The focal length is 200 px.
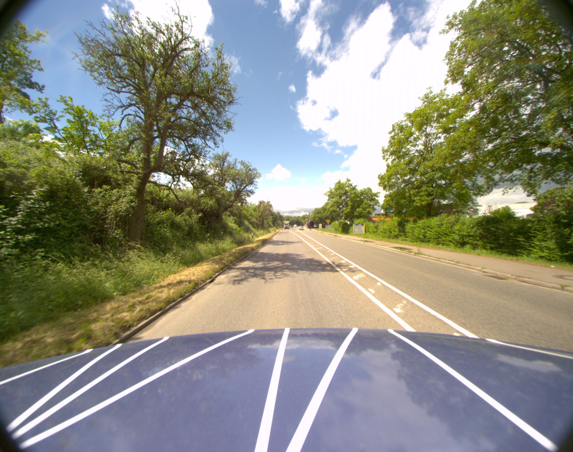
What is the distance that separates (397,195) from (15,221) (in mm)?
21161

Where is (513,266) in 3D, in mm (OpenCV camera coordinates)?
(8411, 1439, 7484)

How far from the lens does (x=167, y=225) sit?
467 inches

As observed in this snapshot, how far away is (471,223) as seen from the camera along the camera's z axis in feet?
36.8

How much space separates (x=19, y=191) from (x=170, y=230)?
19.2 ft

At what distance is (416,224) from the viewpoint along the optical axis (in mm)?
16253

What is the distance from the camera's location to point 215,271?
706 centimetres

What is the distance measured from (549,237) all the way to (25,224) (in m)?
17.4

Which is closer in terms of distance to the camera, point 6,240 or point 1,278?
point 1,278

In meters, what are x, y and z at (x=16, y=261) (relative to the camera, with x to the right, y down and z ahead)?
(-7.28, 0.90, 5.41)

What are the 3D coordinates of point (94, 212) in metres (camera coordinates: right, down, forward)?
(-7.94, -0.64, 8.28)

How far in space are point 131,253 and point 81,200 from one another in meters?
2.67

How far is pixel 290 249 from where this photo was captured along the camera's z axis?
14.2 meters

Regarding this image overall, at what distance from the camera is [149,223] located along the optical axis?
11297 millimetres

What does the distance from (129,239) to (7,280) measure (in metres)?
4.15

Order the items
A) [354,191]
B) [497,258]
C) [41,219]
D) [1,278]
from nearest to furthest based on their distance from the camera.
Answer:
[1,278] < [41,219] < [497,258] < [354,191]

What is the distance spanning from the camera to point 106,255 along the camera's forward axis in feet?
24.5

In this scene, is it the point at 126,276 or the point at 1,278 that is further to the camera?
the point at 126,276

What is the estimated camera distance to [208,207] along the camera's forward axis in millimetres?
17335

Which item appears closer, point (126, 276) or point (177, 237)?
point (126, 276)

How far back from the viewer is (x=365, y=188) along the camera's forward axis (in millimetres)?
33569

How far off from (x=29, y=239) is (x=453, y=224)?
19.0 m

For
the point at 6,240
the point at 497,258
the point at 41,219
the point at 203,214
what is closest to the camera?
the point at 6,240
